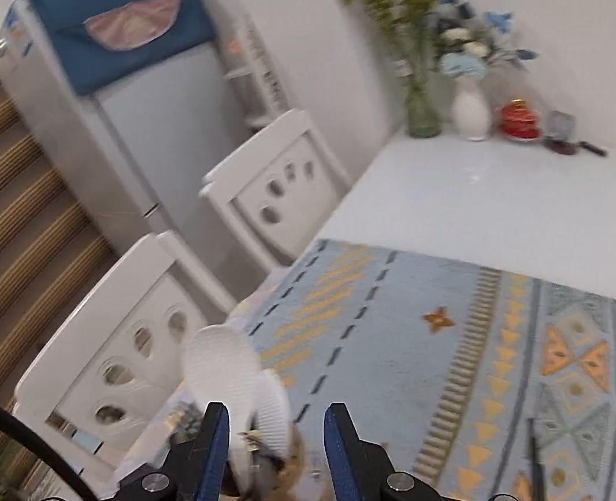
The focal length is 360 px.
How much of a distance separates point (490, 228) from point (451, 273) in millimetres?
137

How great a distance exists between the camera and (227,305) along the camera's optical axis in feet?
1.900

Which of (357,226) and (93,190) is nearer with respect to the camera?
(357,226)

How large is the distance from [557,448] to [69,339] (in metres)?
0.605

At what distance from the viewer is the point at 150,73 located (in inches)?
35.84

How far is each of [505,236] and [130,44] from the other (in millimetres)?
1039

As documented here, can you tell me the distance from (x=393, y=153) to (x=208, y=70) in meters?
0.684

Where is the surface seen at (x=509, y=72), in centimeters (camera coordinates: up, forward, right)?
(47.3, 71.4, 50.9)

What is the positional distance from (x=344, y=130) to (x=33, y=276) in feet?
4.335

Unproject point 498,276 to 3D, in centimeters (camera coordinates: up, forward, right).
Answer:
(-2.4, 46.2, 27.6)

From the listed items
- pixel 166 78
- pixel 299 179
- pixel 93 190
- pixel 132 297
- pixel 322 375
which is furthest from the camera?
pixel 93 190

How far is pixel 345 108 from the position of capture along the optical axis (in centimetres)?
86.9

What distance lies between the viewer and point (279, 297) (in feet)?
1.769

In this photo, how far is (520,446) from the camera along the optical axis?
0.885ft

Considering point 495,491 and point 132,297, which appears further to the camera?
point 132,297

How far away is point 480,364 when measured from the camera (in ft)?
1.170

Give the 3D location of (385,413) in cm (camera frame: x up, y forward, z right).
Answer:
(-17.0, 34.6, 8.7)

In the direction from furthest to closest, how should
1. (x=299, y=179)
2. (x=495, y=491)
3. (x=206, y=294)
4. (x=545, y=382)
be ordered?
(x=299, y=179)
(x=206, y=294)
(x=545, y=382)
(x=495, y=491)

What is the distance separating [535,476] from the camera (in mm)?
240

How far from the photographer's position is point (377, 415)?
0.348 metres

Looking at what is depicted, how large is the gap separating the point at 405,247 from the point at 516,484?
1.278ft

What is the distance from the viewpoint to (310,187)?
2.661ft

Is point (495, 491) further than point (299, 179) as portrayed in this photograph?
No
